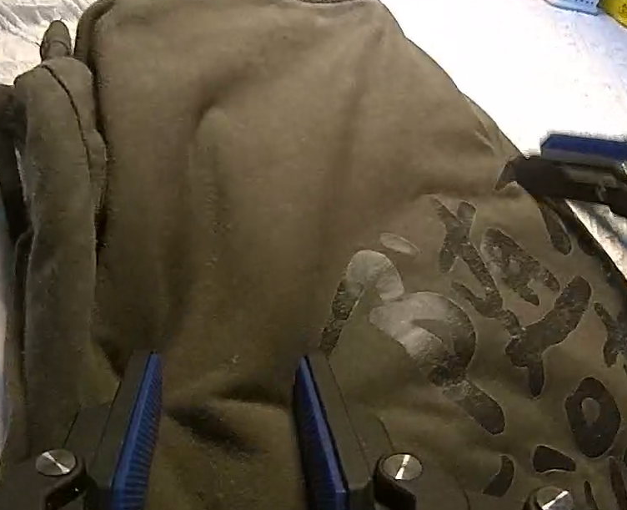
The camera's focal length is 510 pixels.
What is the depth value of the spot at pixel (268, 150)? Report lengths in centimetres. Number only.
16.0
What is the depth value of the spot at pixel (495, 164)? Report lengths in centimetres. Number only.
20.0
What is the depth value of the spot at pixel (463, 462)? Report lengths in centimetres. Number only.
12.4
